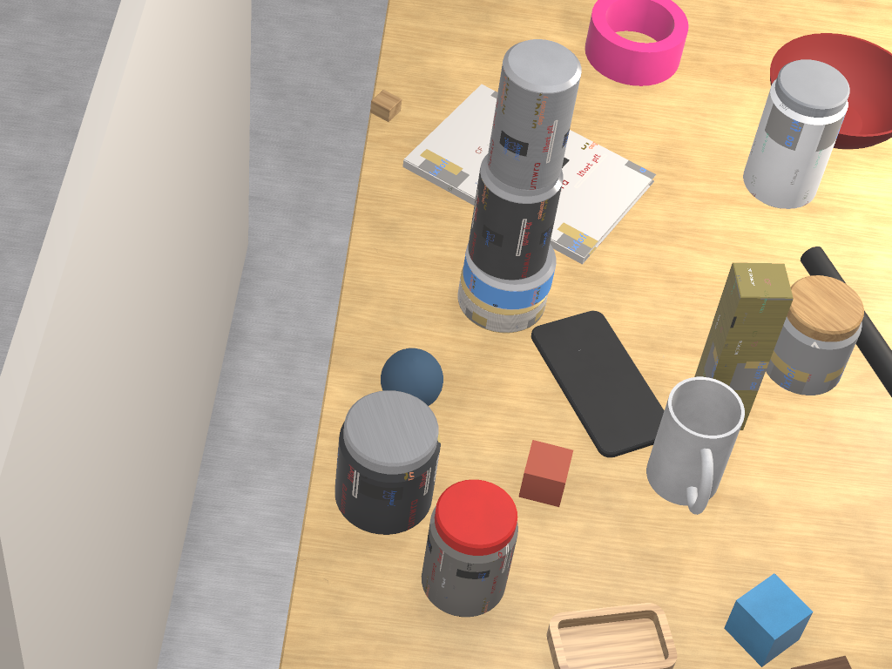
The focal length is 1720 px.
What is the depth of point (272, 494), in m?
2.241
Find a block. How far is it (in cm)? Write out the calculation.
Location: (545, 473)
Edges: (538, 501), (552, 445)
Size in pixels = sqrt((552 - 538)**2 + (501 - 445)**2) = 58 px
Physical size ~ 5.0 cm
Depth = focal length * physical size / size in pixels = 1720 * 5.0 / 58 = 148.3 cm
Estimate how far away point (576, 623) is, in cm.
143.0
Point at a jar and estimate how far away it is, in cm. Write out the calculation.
Location: (796, 134)
Edges: (772, 206), (821, 62)
Size in pixels = sqrt((821 - 772)**2 + (206 - 62)**2) = 152 px
Physical size ~ 15.5 cm
Depth = focal length * physical size / size in pixels = 1720 * 15.5 / 152 = 175.4 cm
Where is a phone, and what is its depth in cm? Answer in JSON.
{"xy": [600, 382], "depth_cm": 159.7}
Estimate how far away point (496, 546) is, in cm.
135.7
